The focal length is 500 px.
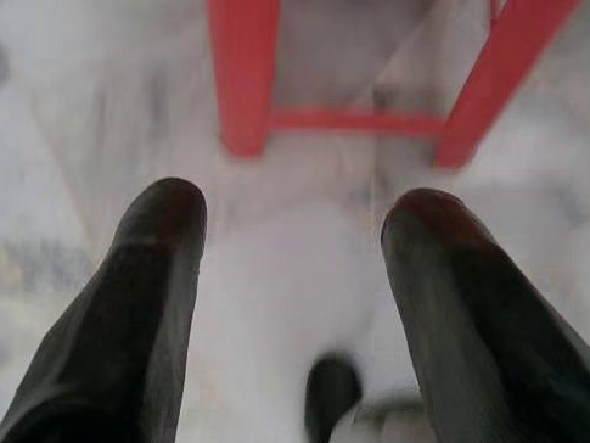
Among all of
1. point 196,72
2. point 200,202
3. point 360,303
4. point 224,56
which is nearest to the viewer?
point 200,202

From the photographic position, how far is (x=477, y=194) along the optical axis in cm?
69.1

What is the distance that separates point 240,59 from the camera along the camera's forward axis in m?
0.437

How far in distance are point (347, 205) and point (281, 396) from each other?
0.859 feet

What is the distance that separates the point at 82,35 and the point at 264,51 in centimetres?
46.5

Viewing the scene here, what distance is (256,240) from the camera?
2.206ft

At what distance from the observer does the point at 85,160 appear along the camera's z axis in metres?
0.694

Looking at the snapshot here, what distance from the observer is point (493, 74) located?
17.88 inches

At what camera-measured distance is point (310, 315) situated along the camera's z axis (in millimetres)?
656

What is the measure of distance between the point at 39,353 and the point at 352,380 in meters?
0.603

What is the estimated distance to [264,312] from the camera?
657mm

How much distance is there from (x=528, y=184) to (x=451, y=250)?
2.245ft

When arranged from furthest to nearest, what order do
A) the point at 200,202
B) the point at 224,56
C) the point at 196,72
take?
the point at 196,72 → the point at 224,56 → the point at 200,202

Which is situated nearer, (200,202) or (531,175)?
(200,202)

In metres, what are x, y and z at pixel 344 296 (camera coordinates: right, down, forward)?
(0.064, 0.097, 0.661)

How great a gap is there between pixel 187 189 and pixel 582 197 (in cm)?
72.1

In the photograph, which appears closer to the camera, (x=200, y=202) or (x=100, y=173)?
(x=200, y=202)

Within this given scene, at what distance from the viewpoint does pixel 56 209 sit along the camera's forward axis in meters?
0.680

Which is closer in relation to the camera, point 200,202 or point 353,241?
point 200,202

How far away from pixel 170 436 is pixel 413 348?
4.5 centimetres

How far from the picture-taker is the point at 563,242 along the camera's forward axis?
2.247 ft

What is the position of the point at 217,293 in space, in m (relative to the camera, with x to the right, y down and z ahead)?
(-0.104, 0.096, 0.661)

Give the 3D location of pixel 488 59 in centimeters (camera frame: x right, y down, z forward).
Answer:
(16.5, -13.9, 42.9)
